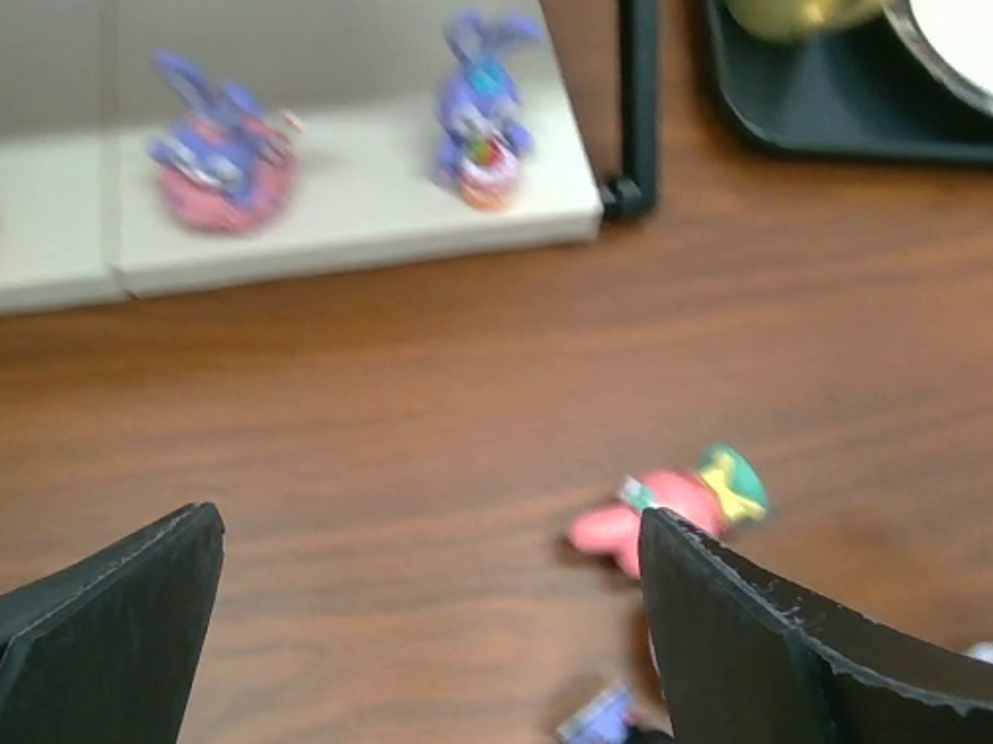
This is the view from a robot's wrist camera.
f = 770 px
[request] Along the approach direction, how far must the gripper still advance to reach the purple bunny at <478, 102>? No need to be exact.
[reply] Approximately 23 cm
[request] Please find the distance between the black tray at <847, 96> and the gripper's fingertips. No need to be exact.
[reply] Approximately 42 cm
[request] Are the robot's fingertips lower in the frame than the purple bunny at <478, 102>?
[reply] Yes
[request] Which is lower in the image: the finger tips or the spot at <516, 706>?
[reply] The spot at <516, 706>
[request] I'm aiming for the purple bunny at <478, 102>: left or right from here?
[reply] Right
